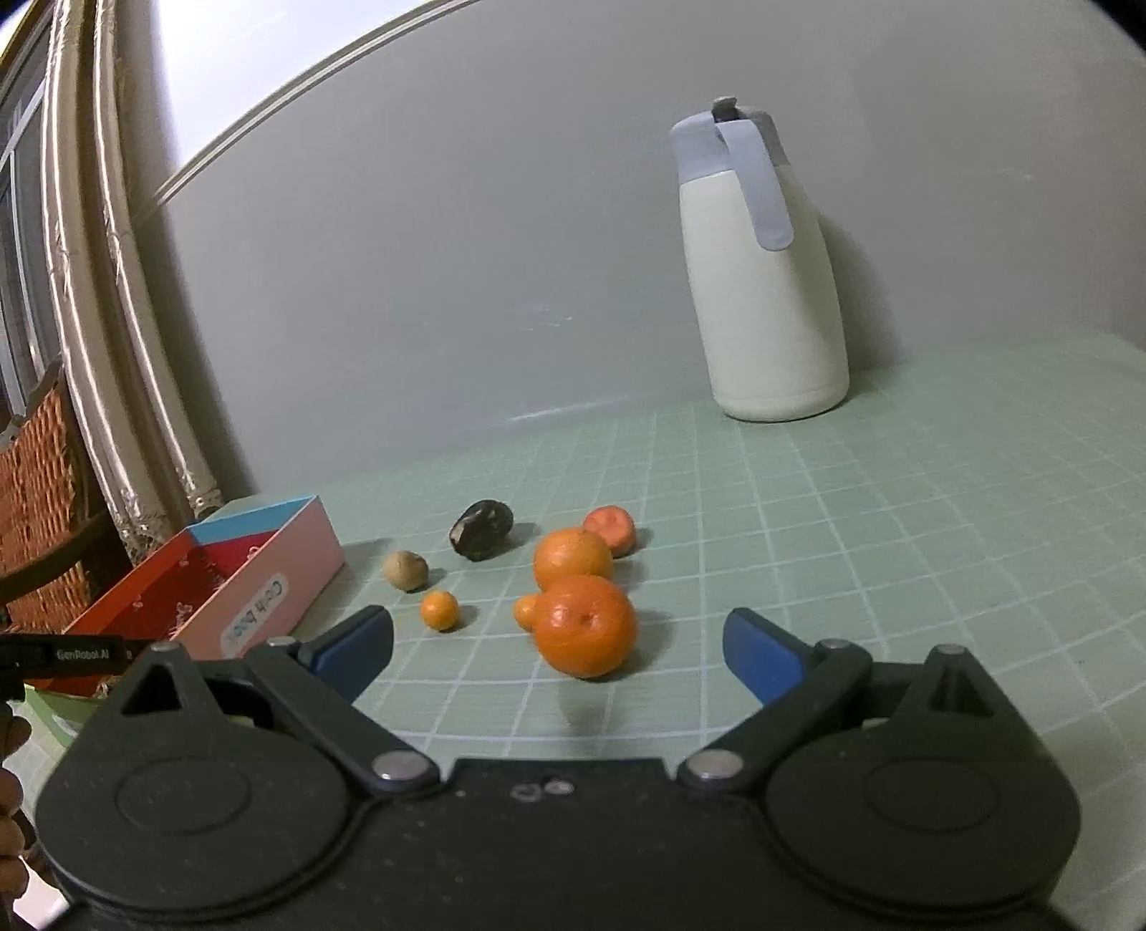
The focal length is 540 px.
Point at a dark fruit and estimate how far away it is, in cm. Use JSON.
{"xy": [481, 529], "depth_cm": 33.3}
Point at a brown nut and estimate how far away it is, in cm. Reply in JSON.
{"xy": [405, 569], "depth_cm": 31.9}
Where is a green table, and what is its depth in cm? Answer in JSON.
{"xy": [895, 537], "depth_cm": 23.4}
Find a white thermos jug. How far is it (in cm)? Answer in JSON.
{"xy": [763, 286], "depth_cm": 37.1}
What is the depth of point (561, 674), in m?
0.22
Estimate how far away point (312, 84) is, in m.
0.50
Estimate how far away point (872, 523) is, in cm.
25.3
